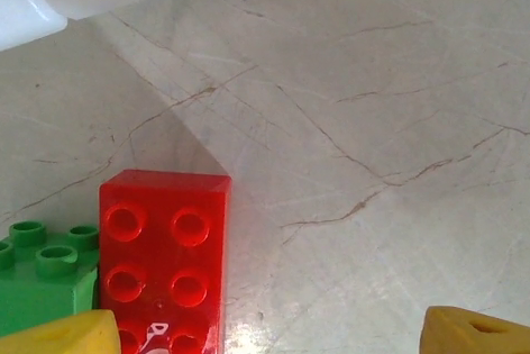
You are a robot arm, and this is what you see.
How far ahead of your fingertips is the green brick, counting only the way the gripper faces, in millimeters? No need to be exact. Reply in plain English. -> That'd be 13mm.
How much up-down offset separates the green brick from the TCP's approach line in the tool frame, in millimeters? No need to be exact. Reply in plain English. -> Move 3mm up.
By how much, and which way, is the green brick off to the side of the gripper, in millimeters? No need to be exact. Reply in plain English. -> 56mm to the left.
